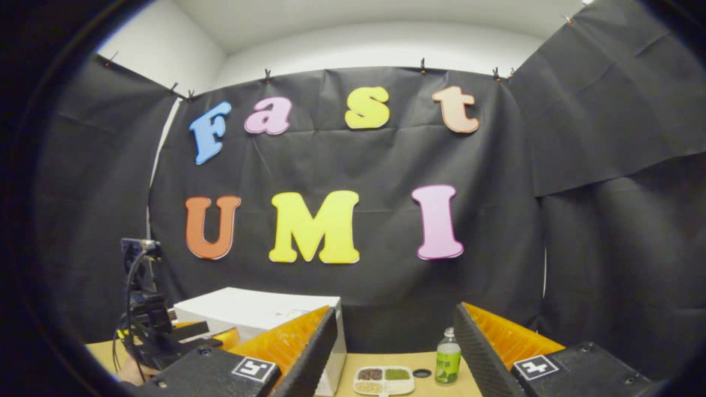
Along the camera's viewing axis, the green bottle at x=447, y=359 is 40.4 cm out.
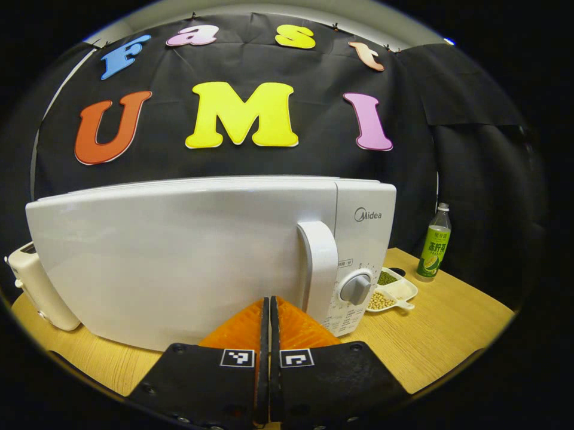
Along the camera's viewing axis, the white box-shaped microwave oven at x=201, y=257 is 12.3 cm out.
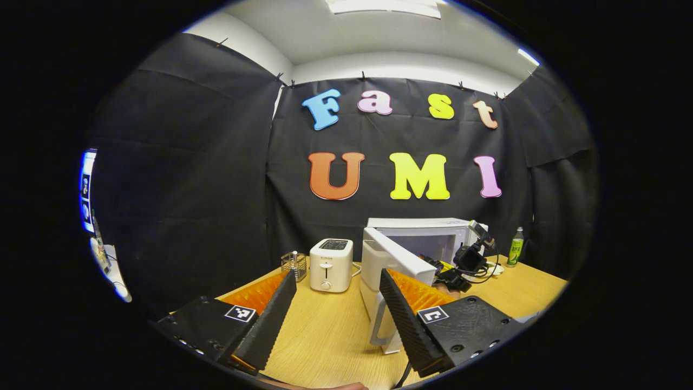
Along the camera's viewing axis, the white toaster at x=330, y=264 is 44.9 cm out.
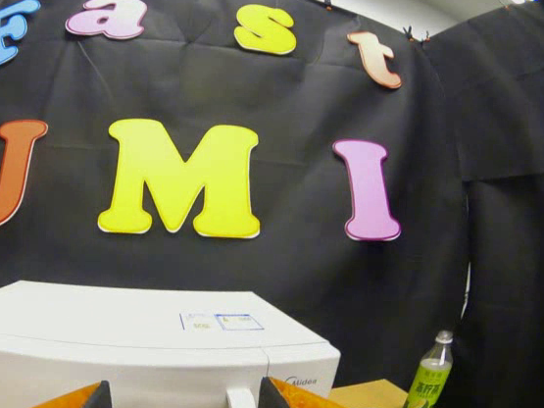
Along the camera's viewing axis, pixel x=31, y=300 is 28.9 cm out.
